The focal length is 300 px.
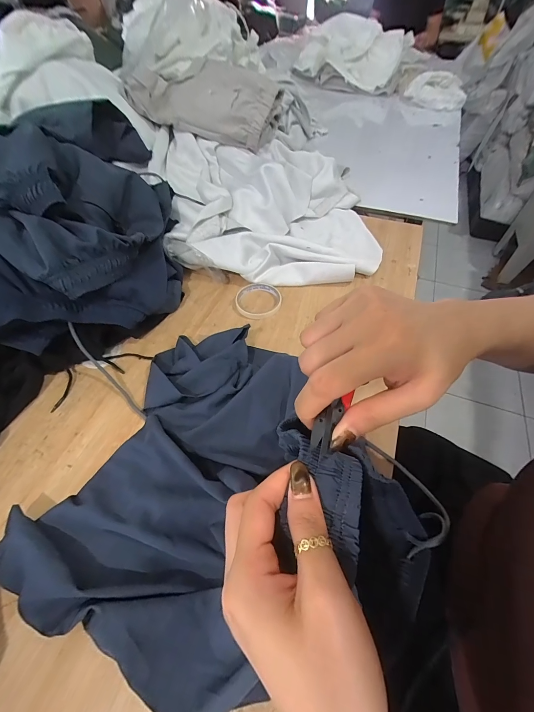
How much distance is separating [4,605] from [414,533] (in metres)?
0.444

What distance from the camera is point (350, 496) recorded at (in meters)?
0.180

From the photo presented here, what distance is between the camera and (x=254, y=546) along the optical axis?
0.478 feet

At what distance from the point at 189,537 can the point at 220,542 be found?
35 millimetres

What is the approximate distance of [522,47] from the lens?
170.7 centimetres

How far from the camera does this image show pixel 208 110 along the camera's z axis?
0.674m

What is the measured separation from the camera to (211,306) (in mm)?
586

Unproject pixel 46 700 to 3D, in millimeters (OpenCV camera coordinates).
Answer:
(-208, 326, 282)

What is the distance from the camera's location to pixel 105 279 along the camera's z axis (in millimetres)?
440

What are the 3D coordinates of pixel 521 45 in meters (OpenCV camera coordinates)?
(1.463, -1.787, 1.719)

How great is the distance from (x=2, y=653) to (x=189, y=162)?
86.5 centimetres

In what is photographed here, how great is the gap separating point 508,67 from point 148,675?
10.044ft

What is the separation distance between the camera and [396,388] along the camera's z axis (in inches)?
6.78

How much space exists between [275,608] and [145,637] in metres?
0.248

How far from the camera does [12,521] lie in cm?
33.9

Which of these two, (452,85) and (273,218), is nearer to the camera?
(273,218)

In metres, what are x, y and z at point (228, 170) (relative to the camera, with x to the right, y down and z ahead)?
(-0.092, -0.440, 0.709)

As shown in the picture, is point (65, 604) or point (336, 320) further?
point (65, 604)

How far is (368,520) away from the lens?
0.349 m

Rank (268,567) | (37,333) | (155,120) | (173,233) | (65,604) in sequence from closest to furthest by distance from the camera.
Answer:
(268,567), (65,604), (37,333), (173,233), (155,120)

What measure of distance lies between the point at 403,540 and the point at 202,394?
308mm

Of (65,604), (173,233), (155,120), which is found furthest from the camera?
(155,120)

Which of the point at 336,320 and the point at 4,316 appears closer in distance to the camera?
the point at 336,320
